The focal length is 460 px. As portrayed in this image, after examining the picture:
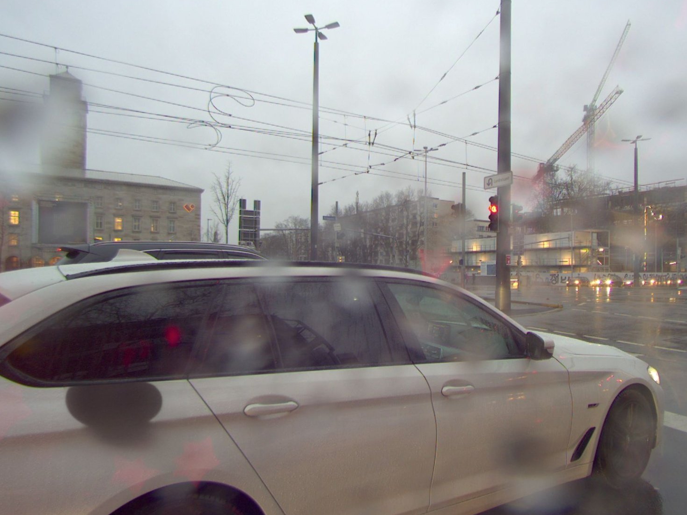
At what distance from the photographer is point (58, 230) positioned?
4784cm

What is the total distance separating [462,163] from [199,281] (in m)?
14.0

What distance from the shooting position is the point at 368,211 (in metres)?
23.5

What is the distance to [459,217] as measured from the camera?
1626 centimetres

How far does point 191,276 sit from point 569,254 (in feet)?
265

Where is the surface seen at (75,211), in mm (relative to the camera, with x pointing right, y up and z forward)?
(-27482, 4562, 48496)

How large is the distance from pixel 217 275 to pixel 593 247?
8112 centimetres

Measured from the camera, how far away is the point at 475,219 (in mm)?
15074

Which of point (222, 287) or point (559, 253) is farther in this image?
point (559, 253)

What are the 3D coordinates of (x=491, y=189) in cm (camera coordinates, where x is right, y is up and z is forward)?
(476, 211, 1467)

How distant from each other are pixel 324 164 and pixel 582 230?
65.7 meters

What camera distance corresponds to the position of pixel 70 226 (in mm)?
48257

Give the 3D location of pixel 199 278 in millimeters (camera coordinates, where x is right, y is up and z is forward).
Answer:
(-614, -85, 1989)

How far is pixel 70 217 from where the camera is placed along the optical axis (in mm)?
48234

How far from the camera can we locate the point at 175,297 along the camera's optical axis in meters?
1.99

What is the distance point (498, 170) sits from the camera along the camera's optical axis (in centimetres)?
1450

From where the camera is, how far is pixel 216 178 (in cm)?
2182

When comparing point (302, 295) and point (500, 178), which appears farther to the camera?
point (500, 178)

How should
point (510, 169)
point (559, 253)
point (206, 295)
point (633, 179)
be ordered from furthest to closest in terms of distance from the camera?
point (559, 253)
point (633, 179)
point (510, 169)
point (206, 295)

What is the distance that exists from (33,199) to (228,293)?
54.3 metres

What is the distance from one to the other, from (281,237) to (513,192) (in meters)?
13.4

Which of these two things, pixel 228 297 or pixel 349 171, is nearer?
pixel 228 297

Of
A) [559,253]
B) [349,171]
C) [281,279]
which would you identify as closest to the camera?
[281,279]
